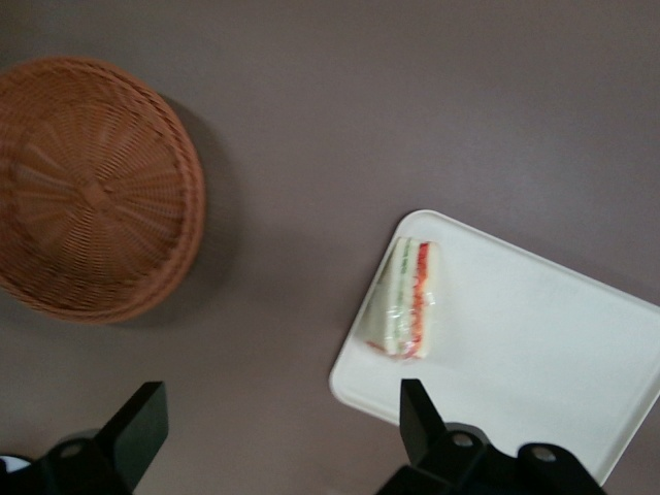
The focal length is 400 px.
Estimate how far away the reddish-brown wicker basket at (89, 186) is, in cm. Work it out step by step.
Real size: about 28.1 cm
Opposite edges: (103, 63), (103, 322)
Size in pixels = 322 - 63 = 259 px
Depth = focal length * real size / size in pixels = 400 * 28.1 / 259 = 43.4 cm
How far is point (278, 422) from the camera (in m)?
0.529
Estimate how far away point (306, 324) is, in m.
0.505
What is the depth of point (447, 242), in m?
0.475
